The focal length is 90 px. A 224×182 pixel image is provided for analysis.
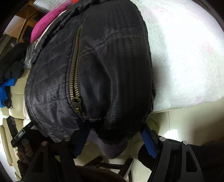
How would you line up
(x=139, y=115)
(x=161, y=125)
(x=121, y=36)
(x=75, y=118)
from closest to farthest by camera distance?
(x=121, y=36) < (x=139, y=115) < (x=75, y=118) < (x=161, y=125)

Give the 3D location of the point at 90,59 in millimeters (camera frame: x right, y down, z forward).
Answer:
(-23, -41, 81)

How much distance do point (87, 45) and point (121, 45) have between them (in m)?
0.046

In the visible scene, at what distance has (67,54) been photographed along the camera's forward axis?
0.326ft

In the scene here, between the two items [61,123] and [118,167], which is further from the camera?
[118,167]

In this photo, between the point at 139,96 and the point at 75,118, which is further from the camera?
the point at 75,118

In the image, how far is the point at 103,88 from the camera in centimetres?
8.2

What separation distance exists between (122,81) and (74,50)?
0.276 ft

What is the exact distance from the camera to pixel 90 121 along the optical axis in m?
0.103

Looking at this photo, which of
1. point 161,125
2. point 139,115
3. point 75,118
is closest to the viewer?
point 139,115

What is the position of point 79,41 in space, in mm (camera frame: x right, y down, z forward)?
(-47, -78, 92)

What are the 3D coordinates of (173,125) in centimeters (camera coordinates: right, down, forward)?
(36.3, 15.9, 41.5)

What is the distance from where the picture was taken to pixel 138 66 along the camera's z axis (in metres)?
0.063

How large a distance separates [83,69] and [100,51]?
0.028 meters

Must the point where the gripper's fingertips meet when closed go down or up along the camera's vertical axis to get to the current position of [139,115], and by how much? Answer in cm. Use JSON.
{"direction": "up", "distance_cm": 2.1}

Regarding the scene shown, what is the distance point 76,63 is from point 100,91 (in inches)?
1.89

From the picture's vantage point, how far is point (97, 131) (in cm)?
10.4

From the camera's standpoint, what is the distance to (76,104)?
0.095 meters

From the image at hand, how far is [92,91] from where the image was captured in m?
0.086

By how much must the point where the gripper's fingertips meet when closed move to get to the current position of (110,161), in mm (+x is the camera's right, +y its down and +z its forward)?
(-27, 493, 459)

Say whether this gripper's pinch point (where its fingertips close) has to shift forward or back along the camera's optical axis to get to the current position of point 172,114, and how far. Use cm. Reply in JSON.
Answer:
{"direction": "forward", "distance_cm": 29.9}

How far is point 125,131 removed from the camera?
88 mm

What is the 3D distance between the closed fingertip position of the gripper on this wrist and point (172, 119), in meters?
0.470

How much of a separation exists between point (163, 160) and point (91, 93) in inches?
3.49

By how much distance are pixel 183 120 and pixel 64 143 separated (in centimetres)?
58.1

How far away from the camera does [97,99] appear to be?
0.282ft
